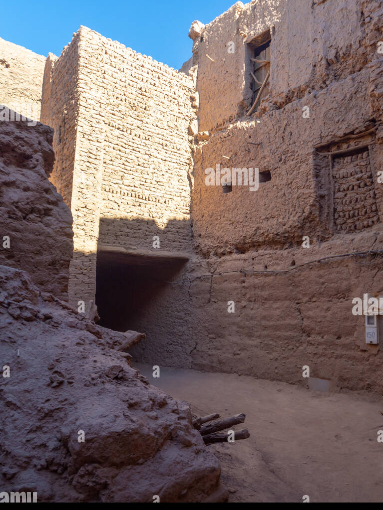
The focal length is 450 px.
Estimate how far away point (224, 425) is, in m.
3.865
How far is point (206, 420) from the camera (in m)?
3.938
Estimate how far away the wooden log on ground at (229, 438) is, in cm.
387.3
